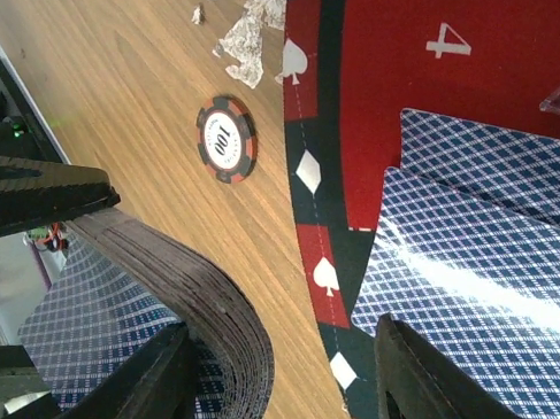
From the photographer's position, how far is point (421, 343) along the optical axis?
0.261ft

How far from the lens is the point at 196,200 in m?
0.238

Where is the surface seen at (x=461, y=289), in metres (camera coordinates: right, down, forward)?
(0.055, 0.024, 0.136)

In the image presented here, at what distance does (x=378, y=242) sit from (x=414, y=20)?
0.072 metres

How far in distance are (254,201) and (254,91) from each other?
49 millimetres

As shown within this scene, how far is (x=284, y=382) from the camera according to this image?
0.224m

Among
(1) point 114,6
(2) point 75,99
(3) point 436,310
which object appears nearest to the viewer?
(3) point 436,310

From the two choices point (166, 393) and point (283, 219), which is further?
point (283, 219)

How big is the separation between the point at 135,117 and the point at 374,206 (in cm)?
16.7

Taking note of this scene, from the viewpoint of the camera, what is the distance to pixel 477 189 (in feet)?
0.411

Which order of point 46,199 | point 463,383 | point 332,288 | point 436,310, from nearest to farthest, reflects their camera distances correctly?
point 463,383 < point 46,199 < point 436,310 < point 332,288

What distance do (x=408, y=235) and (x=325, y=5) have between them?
8.1 cm

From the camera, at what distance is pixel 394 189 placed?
144mm

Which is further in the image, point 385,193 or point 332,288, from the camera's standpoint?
point 332,288

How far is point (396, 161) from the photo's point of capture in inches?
5.66

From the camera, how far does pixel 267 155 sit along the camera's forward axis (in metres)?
0.190

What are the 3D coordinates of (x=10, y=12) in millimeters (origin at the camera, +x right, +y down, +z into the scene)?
(-222, -163, 363)

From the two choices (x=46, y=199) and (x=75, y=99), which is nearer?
(x=46, y=199)

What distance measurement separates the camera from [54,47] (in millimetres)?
318

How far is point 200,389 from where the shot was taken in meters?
0.089

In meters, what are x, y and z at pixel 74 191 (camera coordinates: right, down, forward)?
(-0.046, -0.004, 0.101)

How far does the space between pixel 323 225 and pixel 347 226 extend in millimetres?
12

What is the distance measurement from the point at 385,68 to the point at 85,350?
0.382 feet
